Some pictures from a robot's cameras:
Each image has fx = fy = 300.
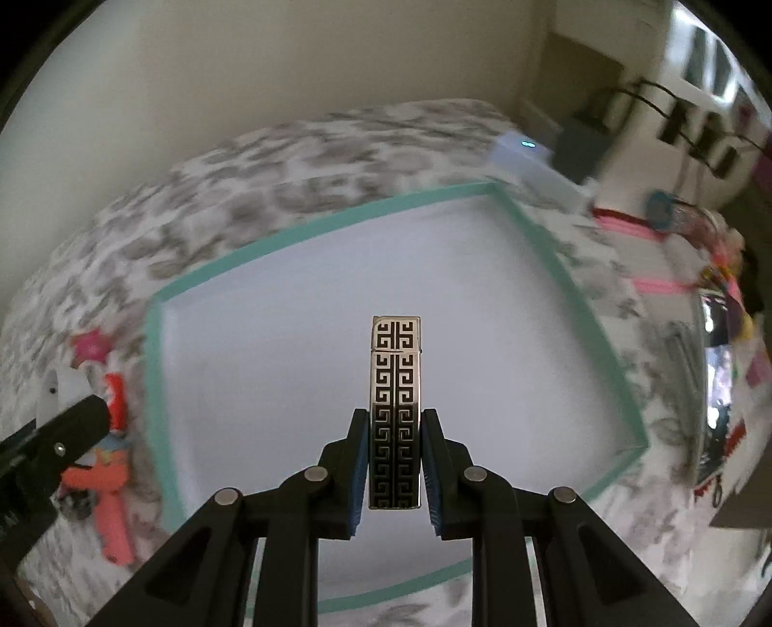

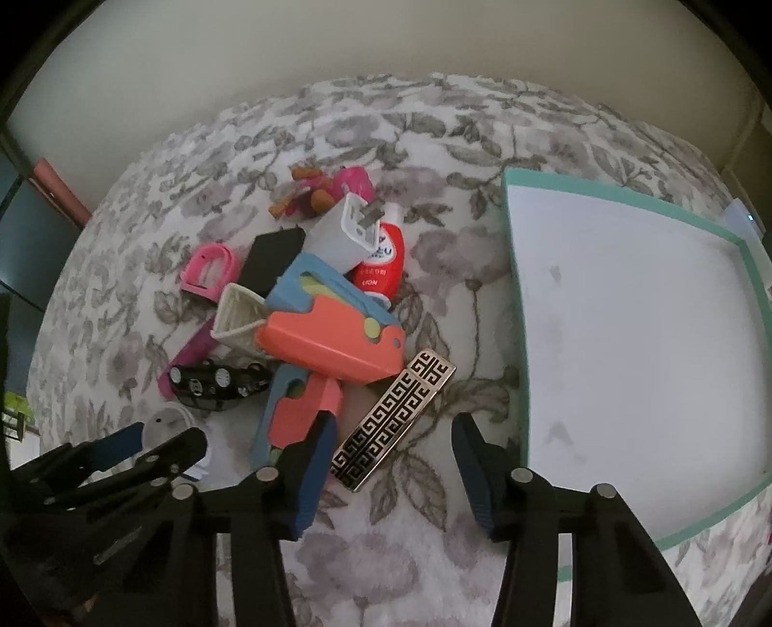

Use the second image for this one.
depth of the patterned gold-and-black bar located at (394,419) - 5 inches.
